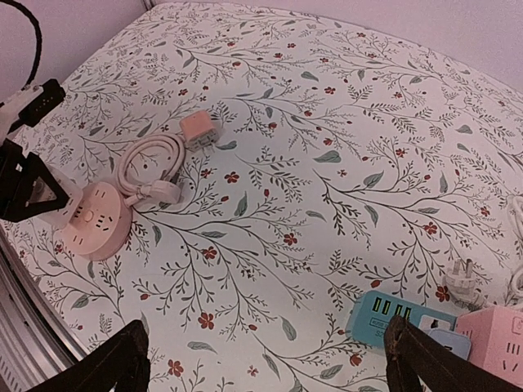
Which direction word would mislead someone about where the pink socket cube at pixel (198,130) is relative to the teal USB power strip at pixel (374,309), left or right? -> right
Sorting the teal USB power strip at pixel (374,309) and the pink socket cube at pixel (198,130) by pixel x in descending order, which comes first, the teal USB power strip at pixel (374,309) or the pink socket cube at pixel (198,130)? -> the teal USB power strip
In a camera coordinate system whose z axis points into the scene, would the teal USB power strip at pixel (374,309) sit at a higher z than the pink socket cube at pixel (198,130)? -> no
In standard image coordinates, where y grows downward, which of the pink socket cube at pixel (198,130) or the teal USB power strip at pixel (374,309) has the smaller y value? -> the pink socket cube
